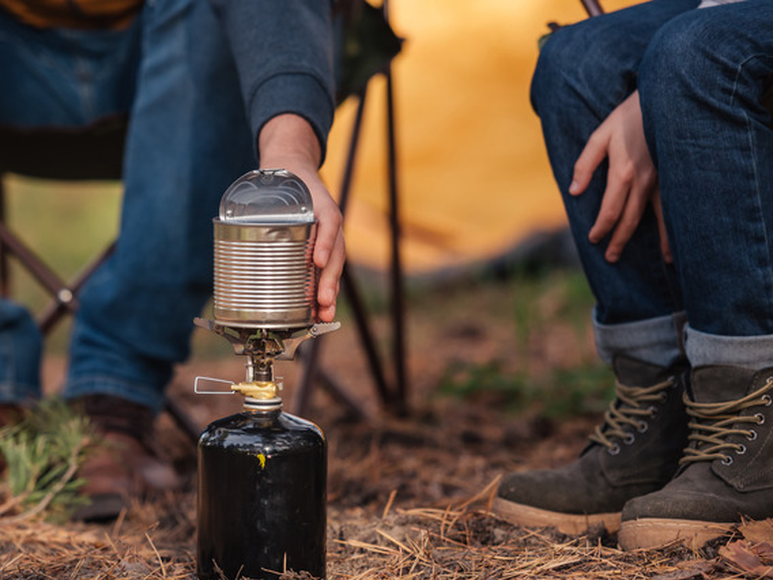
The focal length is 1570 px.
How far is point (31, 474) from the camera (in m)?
1.575
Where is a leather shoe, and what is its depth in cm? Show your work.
Location: (120, 459)
Endpoints: (114, 518), (124, 399)
Apparent size = √((124 - 114)² + (518 - 399)²) = 119 px
Real size ≈ 12.4 cm
Depth = focal length · real size / apparent size = 1570 · 12.4 / 119 = 163.6 cm
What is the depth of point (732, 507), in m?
1.327
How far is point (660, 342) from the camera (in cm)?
144.0
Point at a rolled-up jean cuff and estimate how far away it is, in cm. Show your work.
Location: (640, 341)
Endpoints: (594, 339), (679, 342)
Apparent size = √((679 - 594)² + (342 - 339)²) = 85 px
Real size ≈ 7.9 cm
Depth = focal length · real size / apparent size = 1570 · 7.9 / 85 = 145.9 cm
